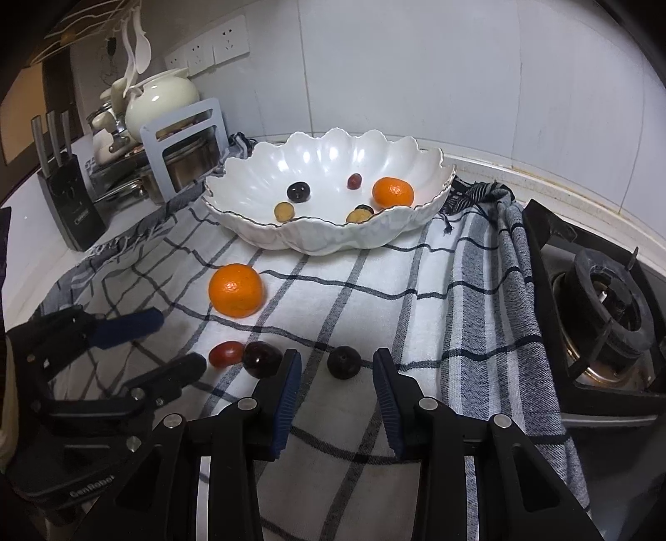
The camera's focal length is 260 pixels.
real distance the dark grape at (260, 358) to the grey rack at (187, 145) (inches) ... 16.9
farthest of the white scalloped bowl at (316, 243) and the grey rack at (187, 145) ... grey rack
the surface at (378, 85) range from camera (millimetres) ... 296
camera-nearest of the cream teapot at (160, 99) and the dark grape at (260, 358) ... dark grape
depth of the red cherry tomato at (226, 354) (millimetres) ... 165
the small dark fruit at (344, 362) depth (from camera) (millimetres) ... 157
